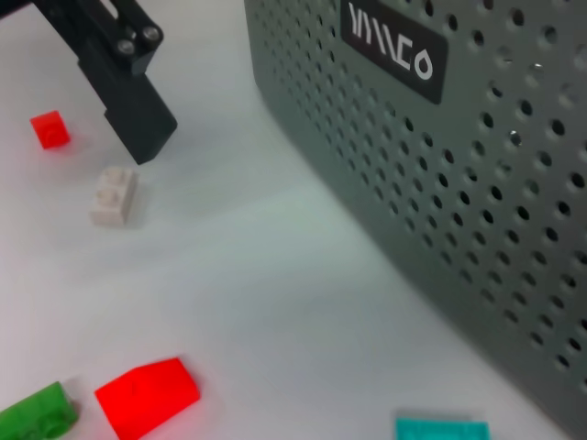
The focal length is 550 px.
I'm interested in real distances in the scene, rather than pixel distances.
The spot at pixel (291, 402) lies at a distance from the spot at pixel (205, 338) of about 5cm.
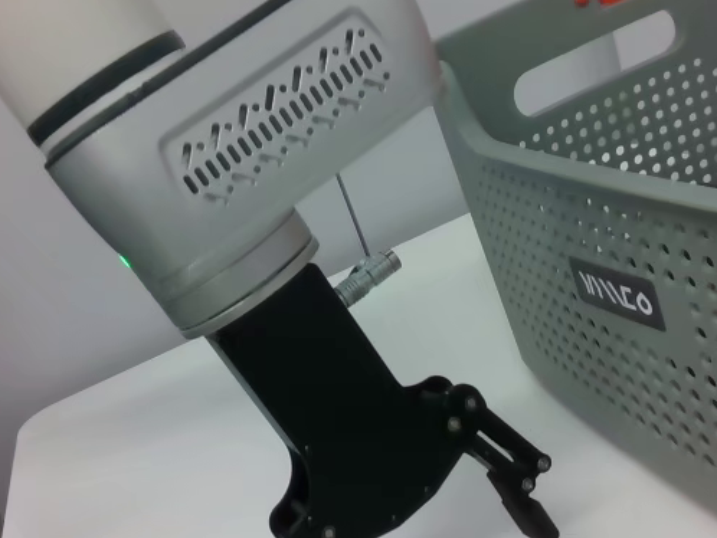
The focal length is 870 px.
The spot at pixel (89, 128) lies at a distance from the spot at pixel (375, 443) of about 14cm.
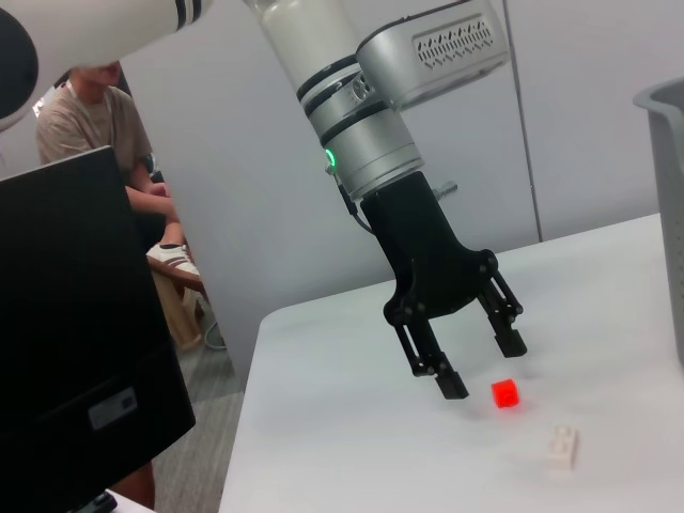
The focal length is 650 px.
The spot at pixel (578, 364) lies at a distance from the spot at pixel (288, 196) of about 38cm.
